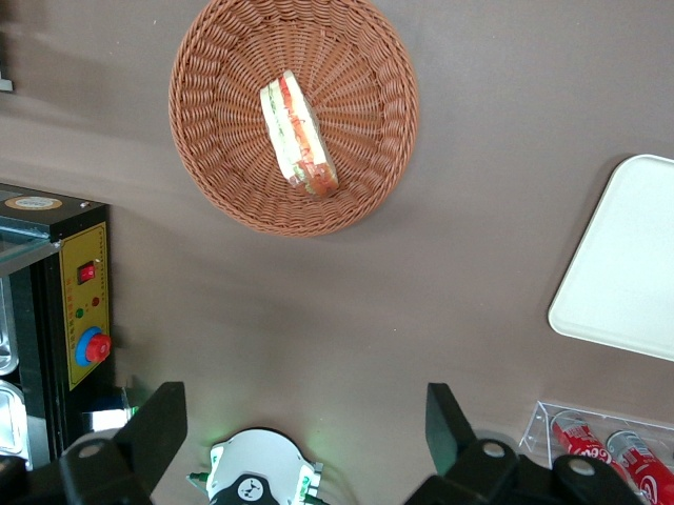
Query: Using a camera-centered coordinate system with x right, y down, z forward, where is the sandwich, in centimeters?
Result: (-3.8, -10.4, 42.2)
